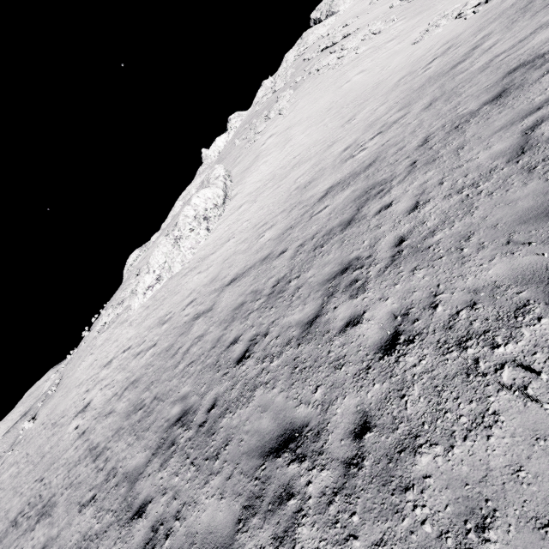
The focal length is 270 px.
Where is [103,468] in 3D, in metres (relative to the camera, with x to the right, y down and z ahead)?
(-5.30, 6.02, 8.50)

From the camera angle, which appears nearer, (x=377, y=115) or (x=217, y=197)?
(x=377, y=115)

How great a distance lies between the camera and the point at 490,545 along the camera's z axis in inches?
86.4

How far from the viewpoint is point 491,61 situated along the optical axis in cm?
1104

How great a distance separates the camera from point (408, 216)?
672 centimetres

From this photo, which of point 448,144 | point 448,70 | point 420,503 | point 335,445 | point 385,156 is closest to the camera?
point 420,503

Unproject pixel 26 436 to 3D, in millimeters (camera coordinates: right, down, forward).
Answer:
(-18885, 12297, 20875)

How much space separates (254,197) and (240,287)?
10649 mm

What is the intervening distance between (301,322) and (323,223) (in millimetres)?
4800

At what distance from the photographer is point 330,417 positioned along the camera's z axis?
13.4 ft

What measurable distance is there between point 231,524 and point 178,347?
8.09 meters

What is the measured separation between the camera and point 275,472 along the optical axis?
4039 mm

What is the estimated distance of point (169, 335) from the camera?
13344 mm

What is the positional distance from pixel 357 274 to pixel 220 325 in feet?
18.0

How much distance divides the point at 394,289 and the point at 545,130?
15.7 ft

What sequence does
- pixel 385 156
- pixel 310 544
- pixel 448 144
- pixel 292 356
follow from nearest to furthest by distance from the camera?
pixel 310 544, pixel 292 356, pixel 448 144, pixel 385 156

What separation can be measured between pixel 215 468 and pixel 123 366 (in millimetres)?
12508

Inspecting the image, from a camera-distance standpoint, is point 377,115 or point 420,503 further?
point 377,115

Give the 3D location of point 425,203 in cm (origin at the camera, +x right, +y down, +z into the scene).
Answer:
(365, -172, 666)

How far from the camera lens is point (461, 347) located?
3521 mm

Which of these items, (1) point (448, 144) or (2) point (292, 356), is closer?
(2) point (292, 356)

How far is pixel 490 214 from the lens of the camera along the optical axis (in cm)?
495

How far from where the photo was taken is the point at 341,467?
3449 millimetres
